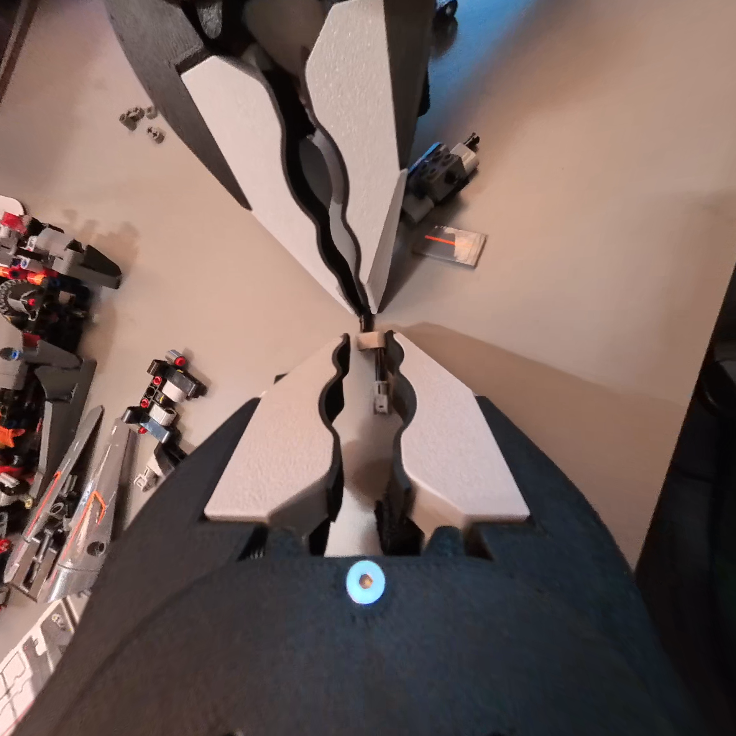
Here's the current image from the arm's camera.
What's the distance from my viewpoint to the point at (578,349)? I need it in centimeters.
The point at (578,349) sits about 12.9 centimeters away.

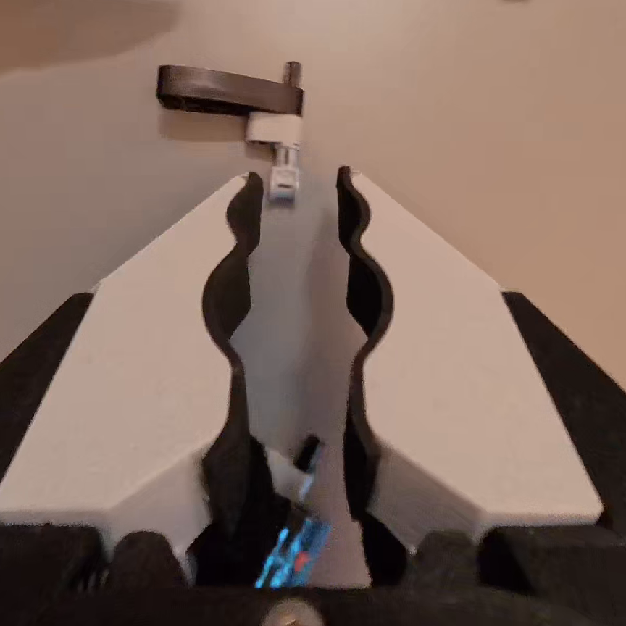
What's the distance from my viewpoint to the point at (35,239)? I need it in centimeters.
The point at (35,239) sits about 15.9 centimeters away.

